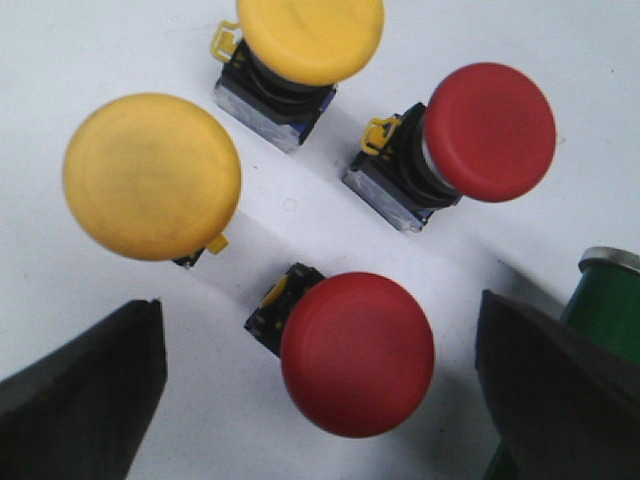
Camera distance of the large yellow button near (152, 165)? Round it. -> 11 cm
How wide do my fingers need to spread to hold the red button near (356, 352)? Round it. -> 4 cm
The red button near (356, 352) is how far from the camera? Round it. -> 12 cm
